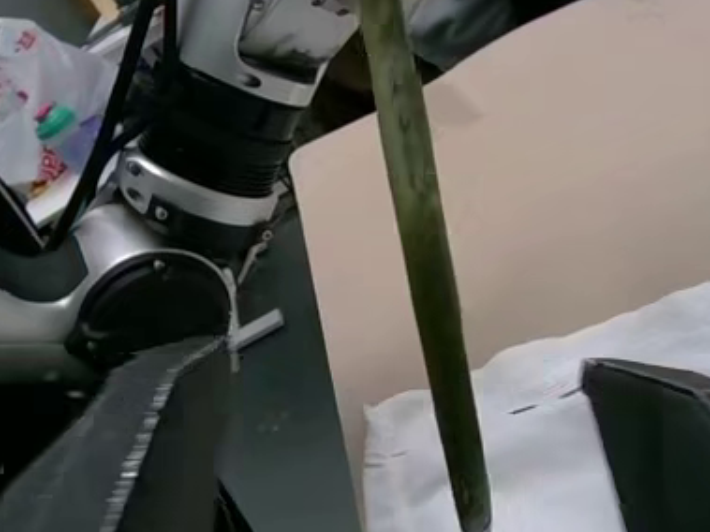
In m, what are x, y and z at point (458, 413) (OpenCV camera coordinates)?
(0.012, 0.017, 0.087)

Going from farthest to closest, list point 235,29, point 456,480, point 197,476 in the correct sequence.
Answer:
point 235,29
point 456,480
point 197,476

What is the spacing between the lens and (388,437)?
35.4cm

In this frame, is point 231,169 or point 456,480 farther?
point 231,169

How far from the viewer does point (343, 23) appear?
27.5 centimetres

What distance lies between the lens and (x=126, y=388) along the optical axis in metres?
0.08

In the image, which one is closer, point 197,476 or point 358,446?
point 197,476

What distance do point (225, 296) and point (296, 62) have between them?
0.10m

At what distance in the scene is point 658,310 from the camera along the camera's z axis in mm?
339

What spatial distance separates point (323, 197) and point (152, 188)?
31.9cm

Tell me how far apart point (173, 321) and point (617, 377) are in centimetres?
22.2

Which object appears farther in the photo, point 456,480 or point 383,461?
point 383,461

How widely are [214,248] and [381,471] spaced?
0.418ft

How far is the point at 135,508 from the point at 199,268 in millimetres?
233

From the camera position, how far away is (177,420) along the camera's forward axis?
75mm

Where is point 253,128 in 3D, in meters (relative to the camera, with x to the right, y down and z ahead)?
(-0.038, -0.052, 0.286)

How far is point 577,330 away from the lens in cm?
35.9

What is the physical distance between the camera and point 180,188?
0.29 meters

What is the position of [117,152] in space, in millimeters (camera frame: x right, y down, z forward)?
(-95, -45, 301)

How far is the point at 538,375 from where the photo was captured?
342 mm

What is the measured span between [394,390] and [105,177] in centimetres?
17.7

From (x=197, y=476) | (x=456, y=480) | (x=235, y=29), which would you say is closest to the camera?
(x=197, y=476)

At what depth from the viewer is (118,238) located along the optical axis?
28.8 cm
